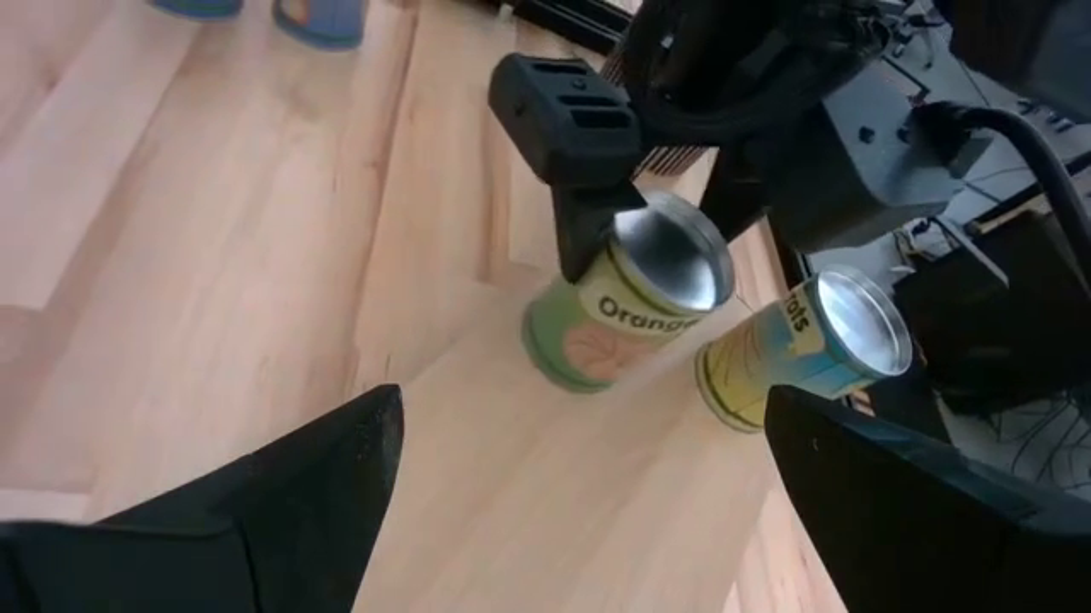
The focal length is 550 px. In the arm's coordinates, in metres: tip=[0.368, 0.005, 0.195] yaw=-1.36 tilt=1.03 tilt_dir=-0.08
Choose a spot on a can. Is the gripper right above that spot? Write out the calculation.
Can: at (824, 343)
Going straight down, the gripper lands at: (400, 549)
Error right in the picture: about 0.188 m
Error up in the picture: about 0.103 m
Picture right, in the arm's axes = (cos(yaw), sin(yaw)) = (cos(-1.36), sin(-1.36)) = (0.209, -0.978)
Picture up, in the arm's axes = (-sin(yaw), cos(yaw)) = (0.978, 0.209)
Move = error right * picture right + error up * picture up = 0.188 * (0.209, -0.978) + 0.103 * (0.978, 0.209) = (0.140, -0.162) m
Target = tip + move = (0.368, 0.005) + (0.140, -0.162) = (0.508, -0.157) m
Length of the move = sqrt(0.140^2 + (-0.162)^2) = 0.214 m
Lined up (within 0.02 m)? 0.214 >= 0.02, so no
